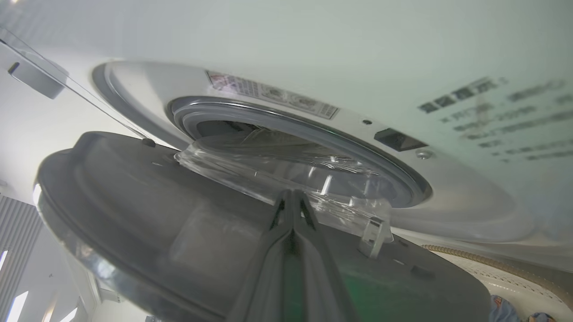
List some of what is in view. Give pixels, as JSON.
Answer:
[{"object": "grey gasket", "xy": [268, 114]}, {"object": "partly open door", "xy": [134, 214]}]

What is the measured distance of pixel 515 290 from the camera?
0.346 m
